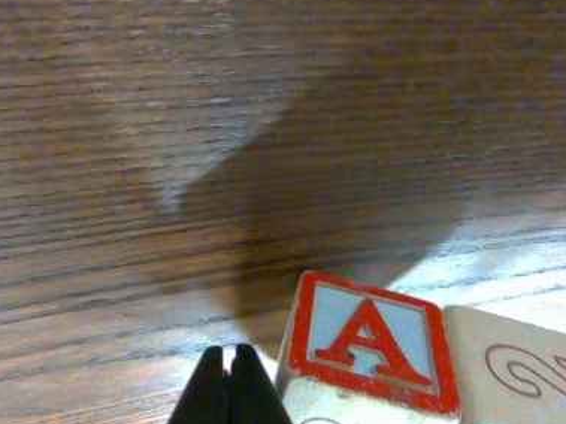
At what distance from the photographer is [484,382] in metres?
0.091

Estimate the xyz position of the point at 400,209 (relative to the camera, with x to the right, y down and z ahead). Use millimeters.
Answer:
(26, -1, 110)

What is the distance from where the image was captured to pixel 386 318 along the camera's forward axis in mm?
96

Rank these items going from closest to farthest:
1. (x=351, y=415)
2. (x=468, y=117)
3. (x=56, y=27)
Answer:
(x=56, y=27) < (x=351, y=415) < (x=468, y=117)

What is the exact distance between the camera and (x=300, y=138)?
90mm

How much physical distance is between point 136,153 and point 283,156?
0.027 metres

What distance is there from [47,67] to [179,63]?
1.9 centimetres

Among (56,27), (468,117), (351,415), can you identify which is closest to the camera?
(56,27)

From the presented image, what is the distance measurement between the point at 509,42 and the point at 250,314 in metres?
0.077

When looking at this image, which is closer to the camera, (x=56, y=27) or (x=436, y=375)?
(x=56, y=27)

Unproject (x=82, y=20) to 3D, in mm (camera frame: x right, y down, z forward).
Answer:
(-28, -27, 65)

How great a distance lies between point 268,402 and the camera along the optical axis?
0.070 metres

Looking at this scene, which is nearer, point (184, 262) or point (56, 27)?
point (56, 27)

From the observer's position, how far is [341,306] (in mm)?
96

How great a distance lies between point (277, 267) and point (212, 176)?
1.11 inches

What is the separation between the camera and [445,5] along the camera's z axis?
0.087 m

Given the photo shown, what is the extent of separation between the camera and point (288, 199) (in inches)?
3.78

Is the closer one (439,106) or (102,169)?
(102,169)

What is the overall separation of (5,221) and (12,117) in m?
0.018

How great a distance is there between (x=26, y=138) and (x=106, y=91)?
0.014m

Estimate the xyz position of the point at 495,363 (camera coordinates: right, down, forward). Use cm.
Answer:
(4.0, 2.9, 9.6)

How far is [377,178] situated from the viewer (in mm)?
102

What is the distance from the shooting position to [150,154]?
0.260 feet
